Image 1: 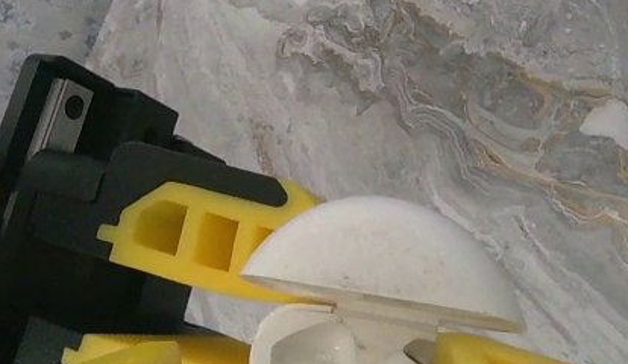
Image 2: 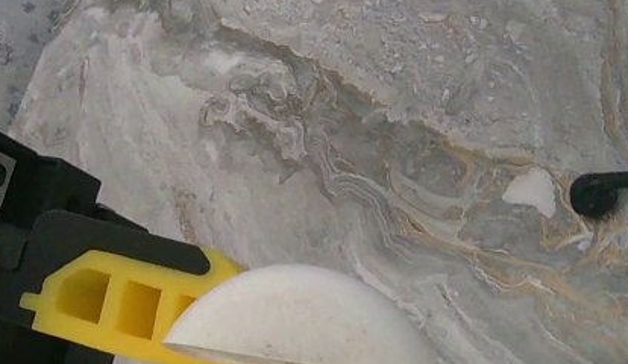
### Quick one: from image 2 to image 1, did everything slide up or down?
Up.

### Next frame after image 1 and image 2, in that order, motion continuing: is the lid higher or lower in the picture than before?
Lower.

